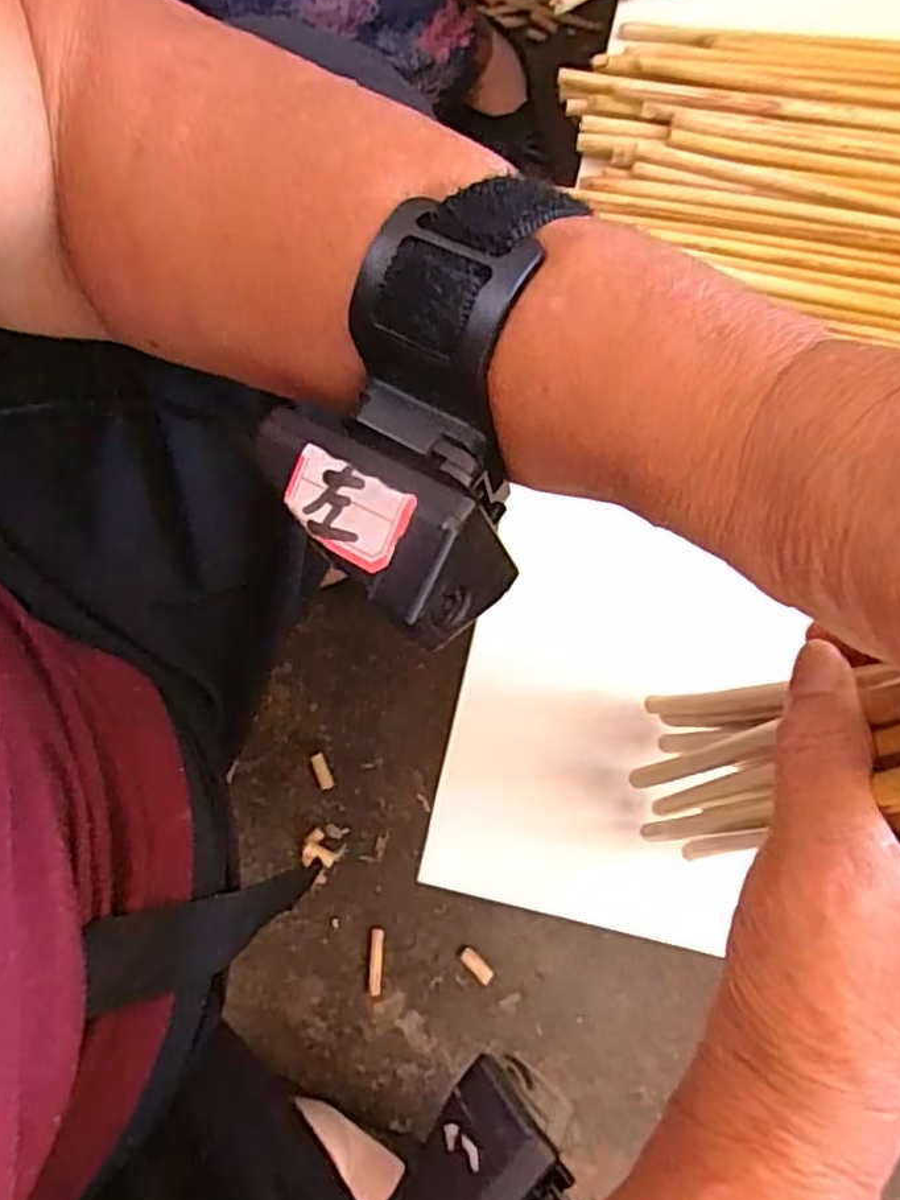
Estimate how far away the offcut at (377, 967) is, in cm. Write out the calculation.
Edge pixels: (377, 927), (374, 999)
Actual span ≈ 5.4 cm
Span in pixels = √((377 - 374)² + (999 - 927)²) = 72 px
Focal length ≈ 780 px
Distance from the camera = focal length × actual span / span in pixels = 780 × 5.4 / 72 = 58.5 cm
